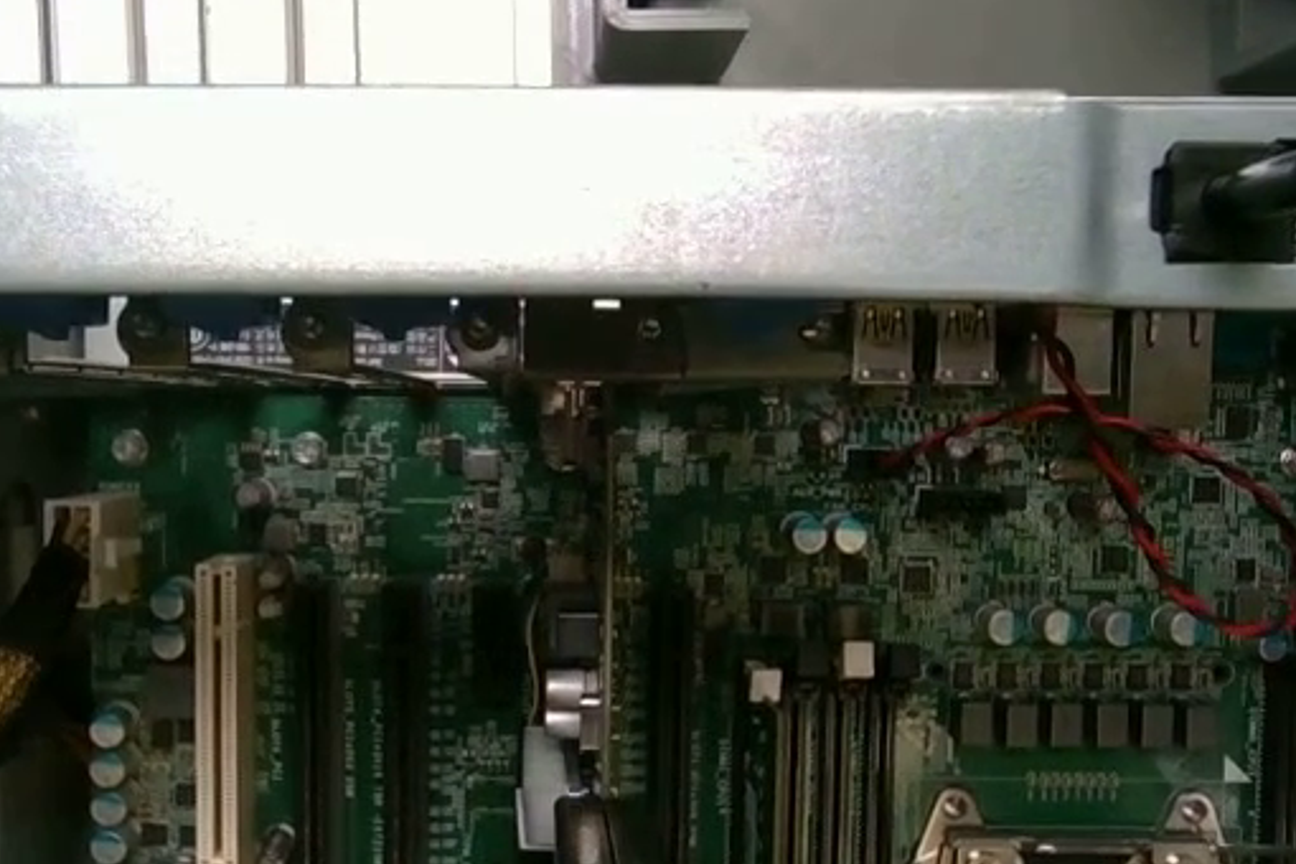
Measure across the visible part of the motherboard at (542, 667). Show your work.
Actual size ≈ 27.4 cm
Edge pixels: (93, 646), (1264, 701)
Size in pixels = √((1264 − 93)² + (701 − 646)²) = 1172 px
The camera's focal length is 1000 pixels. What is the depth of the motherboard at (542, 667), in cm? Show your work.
Distance from the camera = focal length × actual size / size in pixels = 1000 × 27.4 / 1172 = 23.4 cm
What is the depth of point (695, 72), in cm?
22.8
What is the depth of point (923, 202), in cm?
7.9
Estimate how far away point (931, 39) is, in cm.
23.8
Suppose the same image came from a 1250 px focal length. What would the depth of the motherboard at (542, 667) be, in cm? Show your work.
Distance from the camera = focal length × actual size / size in pixels = 1250 × 27.4 / 1172 = 29.2 cm
